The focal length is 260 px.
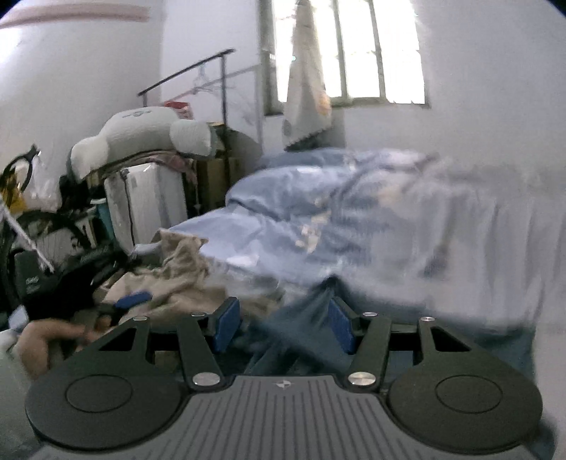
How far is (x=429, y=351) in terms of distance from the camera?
6.4 centimetres

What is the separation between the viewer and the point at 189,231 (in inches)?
36.67

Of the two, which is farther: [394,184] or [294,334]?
[394,184]

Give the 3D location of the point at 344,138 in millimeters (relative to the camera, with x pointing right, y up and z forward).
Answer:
(308, 504, 1236)

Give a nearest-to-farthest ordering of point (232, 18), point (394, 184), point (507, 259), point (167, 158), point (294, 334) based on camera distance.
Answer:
point (294, 334)
point (507, 259)
point (394, 184)
point (167, 158)
point (232, 18)

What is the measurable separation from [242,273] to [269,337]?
302 mm

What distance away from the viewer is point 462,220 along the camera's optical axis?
612 millimetres

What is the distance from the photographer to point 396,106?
41.01 inches

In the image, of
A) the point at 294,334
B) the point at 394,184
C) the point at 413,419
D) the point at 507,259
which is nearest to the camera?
the point at 413,419

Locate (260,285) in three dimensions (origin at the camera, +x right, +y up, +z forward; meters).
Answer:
(-0.046, -0.093, 0.534)

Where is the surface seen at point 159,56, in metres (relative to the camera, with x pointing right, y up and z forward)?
(-1.109, 1.641, 1.766)

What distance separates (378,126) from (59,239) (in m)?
1.810

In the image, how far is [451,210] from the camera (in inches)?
25.15

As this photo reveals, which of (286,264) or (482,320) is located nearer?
(482,320)

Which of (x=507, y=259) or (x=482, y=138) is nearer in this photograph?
(x=507, y=259)

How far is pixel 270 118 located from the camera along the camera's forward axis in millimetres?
1434

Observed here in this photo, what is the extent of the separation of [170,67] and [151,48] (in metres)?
0.333

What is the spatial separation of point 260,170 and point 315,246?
71.2 cm

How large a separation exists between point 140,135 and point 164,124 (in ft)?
0.426

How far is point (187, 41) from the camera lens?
1.577m

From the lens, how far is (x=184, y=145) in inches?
44.94

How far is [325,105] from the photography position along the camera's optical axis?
117.8 cm

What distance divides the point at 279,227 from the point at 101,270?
2.121ft
